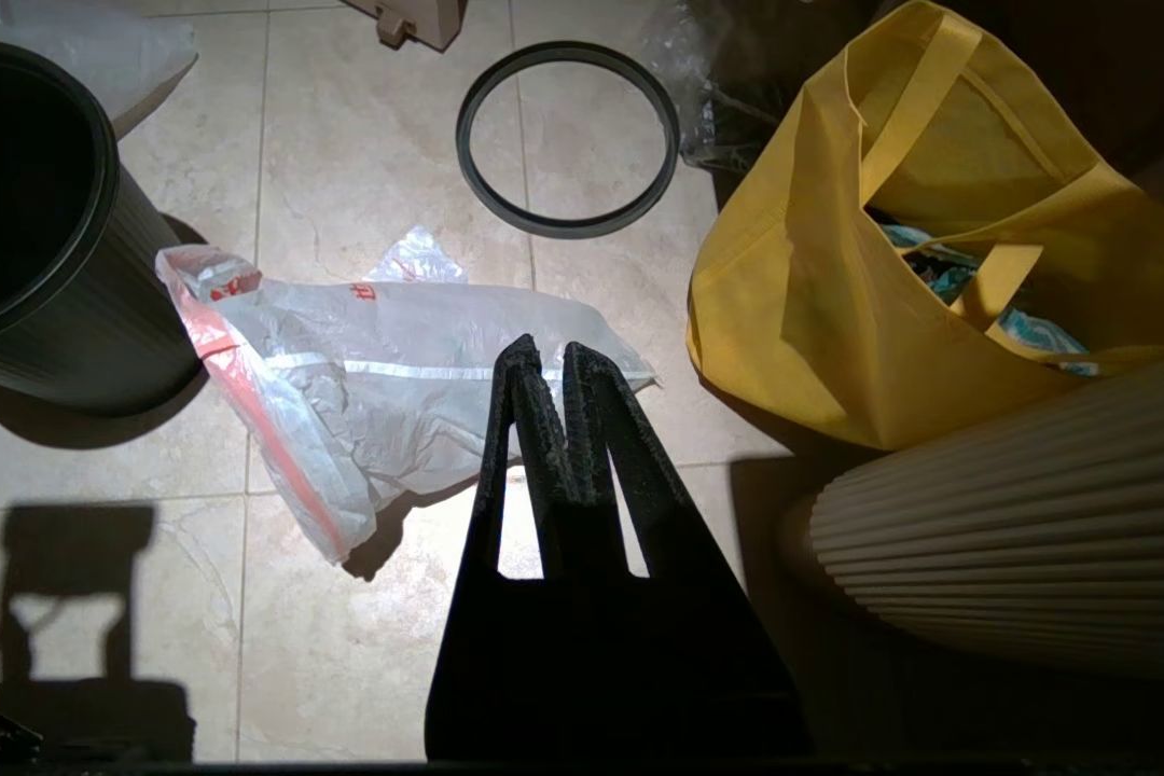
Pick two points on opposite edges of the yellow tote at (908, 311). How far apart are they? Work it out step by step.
Actual size ≈ 28.6 cm
Opposite edges: (805, 423), (1076, 130)
Size in the image = √((1076 - 805)² + (423 - 130)²) = 399 px
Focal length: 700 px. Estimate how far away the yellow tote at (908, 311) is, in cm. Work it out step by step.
Depth = focal length · actual size / size in the image = 700 · 28.6 / 399 = 50.2 cm
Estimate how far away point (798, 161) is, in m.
0.516
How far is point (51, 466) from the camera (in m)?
0.706
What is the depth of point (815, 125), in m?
0.485
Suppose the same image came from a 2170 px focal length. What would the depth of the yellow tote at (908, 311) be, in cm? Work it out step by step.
Depth = focal length · actual size / size in the image = 2170 · 28.6 / 399 = 155.5 cm
